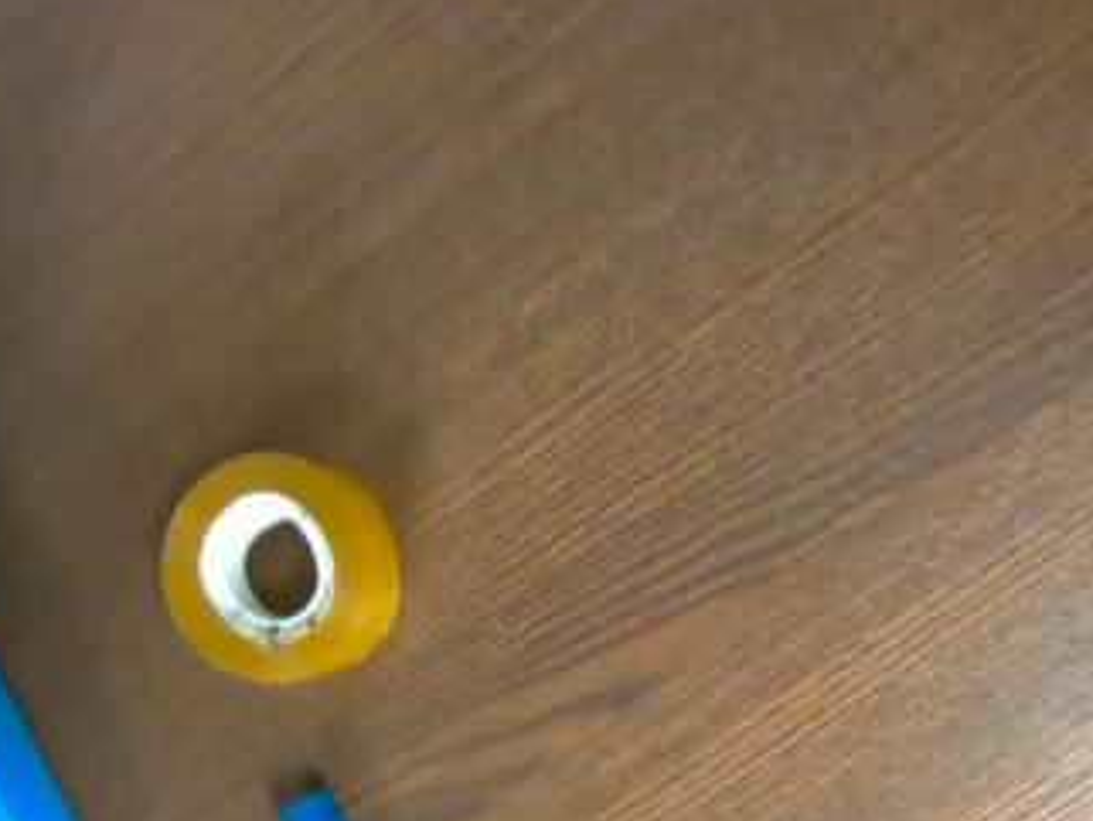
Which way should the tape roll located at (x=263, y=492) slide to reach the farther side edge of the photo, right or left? Right.
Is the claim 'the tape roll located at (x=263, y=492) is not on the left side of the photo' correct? No.
